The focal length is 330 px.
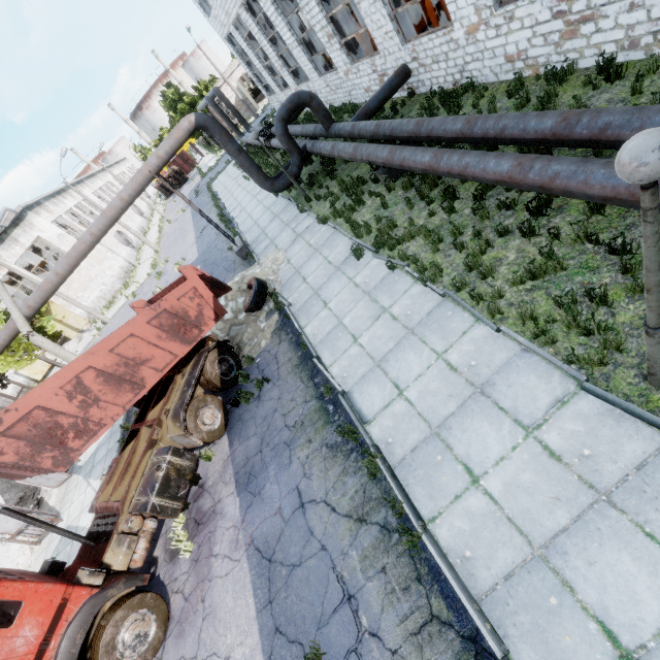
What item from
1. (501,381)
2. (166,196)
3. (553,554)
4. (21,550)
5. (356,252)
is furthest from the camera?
(166,196)

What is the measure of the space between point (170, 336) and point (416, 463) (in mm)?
6642

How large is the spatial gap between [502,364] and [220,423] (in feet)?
23.7

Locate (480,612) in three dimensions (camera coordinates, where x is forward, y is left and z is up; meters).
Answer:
(3.91, -1.78, -3.34)

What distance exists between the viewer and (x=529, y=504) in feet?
13.8

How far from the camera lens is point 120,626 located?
6.15m

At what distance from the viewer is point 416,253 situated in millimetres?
8281

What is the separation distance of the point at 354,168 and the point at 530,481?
504 inches

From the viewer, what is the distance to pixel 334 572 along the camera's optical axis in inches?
208

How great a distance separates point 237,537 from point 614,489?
259 inches

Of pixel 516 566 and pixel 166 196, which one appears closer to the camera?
pixel 516 566

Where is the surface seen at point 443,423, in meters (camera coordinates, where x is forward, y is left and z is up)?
(5.49, -1.90, -1.55)

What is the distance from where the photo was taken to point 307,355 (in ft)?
28.9

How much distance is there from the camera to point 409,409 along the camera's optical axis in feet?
19.7

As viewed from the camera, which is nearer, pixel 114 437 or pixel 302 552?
pixel 302 552

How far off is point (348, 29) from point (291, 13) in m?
3.53

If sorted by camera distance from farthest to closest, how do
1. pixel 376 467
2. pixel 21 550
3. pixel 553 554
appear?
pixel 21 550, pixel 376 467, pixel 553 554

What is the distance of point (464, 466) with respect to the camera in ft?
16.2

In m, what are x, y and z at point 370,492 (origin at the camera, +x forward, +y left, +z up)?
(5.64, -0.70, -2.77)

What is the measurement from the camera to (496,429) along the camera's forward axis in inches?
194

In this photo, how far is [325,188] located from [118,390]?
36.3ft

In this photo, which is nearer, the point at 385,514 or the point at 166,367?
the point at 385,514

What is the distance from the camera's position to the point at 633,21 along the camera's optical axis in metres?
6.71
